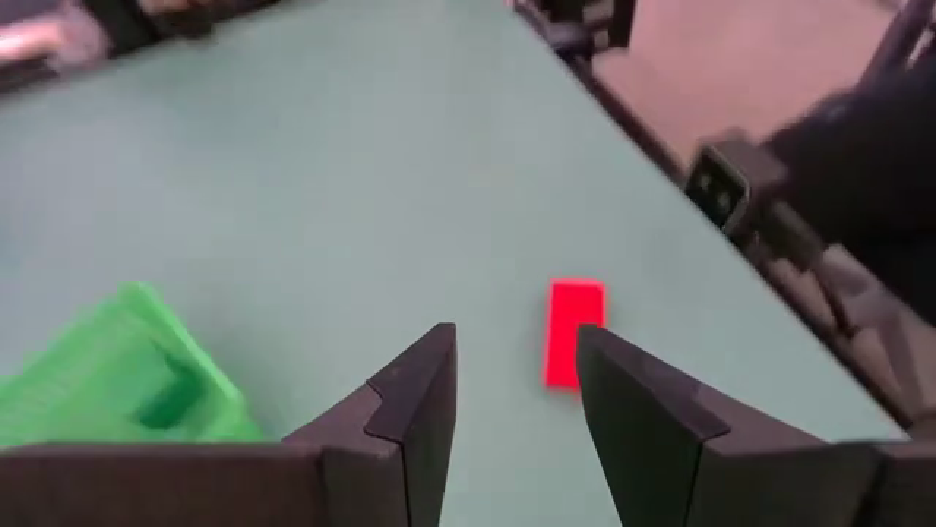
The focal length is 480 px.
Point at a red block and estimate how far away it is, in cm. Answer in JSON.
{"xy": [576, 294], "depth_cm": 27.9}
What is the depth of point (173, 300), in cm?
32.7
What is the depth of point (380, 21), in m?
0.500
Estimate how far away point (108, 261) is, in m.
0.355
